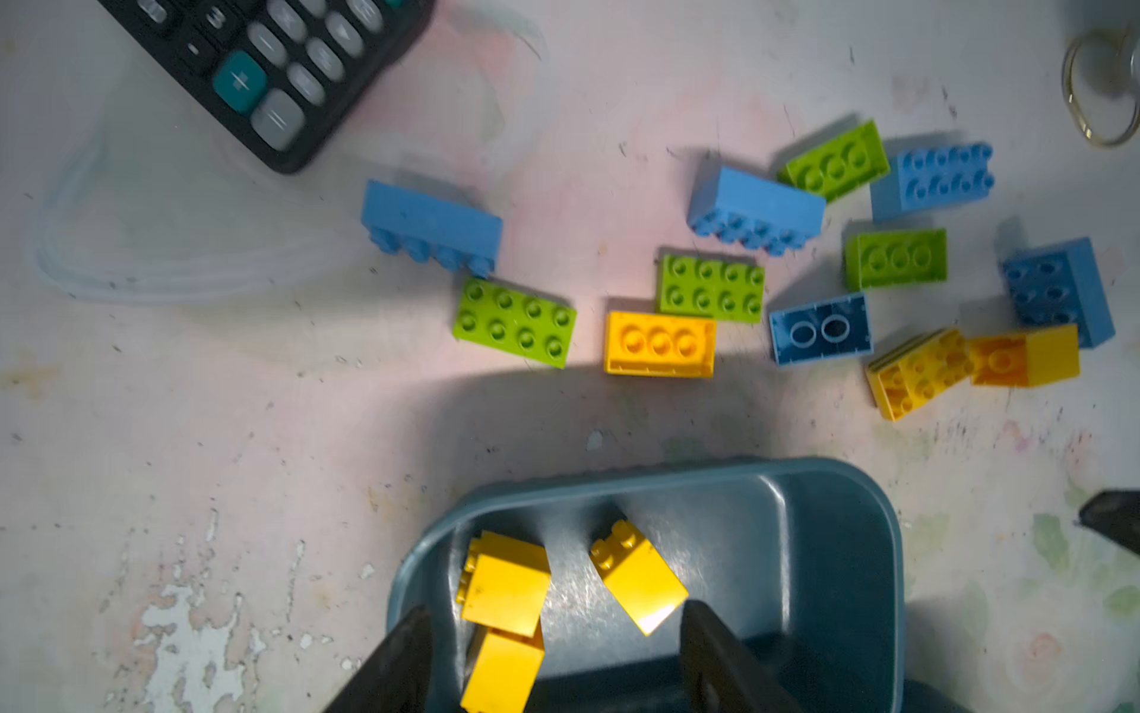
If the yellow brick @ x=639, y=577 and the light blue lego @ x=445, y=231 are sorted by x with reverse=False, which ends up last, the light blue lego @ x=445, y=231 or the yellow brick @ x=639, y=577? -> the yellow brick
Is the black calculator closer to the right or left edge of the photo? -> left
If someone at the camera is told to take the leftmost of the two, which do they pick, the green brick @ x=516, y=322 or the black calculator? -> the black calculator
